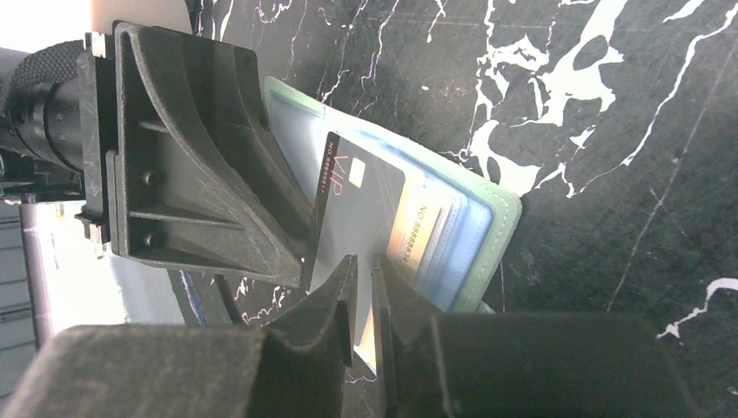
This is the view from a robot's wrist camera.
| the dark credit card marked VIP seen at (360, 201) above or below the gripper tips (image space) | above |
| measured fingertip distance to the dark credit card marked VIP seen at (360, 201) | 2.8 cm |
